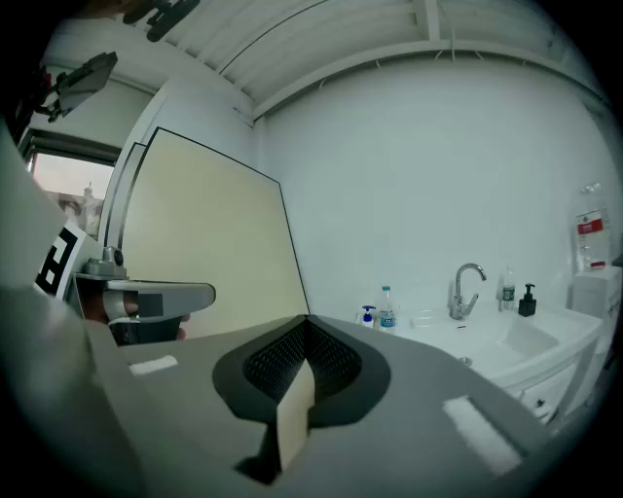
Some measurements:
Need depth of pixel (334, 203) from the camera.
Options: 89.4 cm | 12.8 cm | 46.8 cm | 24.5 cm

89.4 cm

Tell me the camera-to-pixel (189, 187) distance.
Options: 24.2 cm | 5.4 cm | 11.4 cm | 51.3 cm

51.3 cm

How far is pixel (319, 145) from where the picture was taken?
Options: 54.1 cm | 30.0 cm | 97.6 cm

97.6 cm

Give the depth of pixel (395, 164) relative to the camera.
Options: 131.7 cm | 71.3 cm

71.3 cm

